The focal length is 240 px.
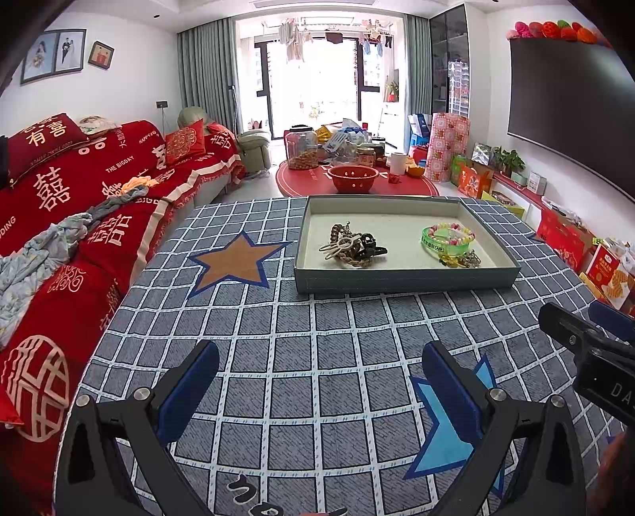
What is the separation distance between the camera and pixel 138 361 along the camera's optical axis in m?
0.199

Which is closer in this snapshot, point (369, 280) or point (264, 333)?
point (264, 333)

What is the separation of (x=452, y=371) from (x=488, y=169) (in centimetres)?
253.7

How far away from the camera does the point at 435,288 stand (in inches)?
10.38

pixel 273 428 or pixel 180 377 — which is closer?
pixel 180 377

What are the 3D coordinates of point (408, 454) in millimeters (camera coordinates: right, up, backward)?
(65, -134, -134)

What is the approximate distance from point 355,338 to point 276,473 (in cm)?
14.1

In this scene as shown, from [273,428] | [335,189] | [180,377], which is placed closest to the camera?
[180,377]

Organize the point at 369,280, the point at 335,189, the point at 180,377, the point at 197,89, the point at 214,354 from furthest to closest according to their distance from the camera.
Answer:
the point at 197,89 > the point at 335,189 > the point at 369,280 > the point at 214,354 > the point at 180,377

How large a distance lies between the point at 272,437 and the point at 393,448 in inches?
3.56

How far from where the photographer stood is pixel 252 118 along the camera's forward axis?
374.7 cm

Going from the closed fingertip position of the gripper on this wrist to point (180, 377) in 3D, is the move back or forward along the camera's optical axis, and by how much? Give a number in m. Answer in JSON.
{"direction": "back", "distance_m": 0.058}

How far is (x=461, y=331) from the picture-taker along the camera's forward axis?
0.219 meters

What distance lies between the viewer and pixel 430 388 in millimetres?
176

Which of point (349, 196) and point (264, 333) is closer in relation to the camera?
point (264, 333)

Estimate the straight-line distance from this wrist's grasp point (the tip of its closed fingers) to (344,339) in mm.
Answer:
99

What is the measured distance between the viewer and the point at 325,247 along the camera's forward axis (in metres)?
0.310

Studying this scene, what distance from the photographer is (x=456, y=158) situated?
2094 millimetres

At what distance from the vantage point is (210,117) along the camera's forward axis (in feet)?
8.379

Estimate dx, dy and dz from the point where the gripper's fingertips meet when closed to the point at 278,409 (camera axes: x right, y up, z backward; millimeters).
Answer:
(-33, -74, -41)

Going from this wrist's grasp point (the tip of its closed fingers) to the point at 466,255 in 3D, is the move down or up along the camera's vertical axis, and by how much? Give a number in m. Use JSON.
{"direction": "up", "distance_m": 0.058}

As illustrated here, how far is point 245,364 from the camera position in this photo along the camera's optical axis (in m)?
0.205

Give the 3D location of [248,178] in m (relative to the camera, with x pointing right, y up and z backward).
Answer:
(-0.779, 1.015, -2.449)

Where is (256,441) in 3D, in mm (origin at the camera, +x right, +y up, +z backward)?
(-48, -128, -148)

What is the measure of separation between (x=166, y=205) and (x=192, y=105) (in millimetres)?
2608

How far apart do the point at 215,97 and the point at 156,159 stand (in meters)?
1.650

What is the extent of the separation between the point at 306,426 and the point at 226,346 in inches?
4.38
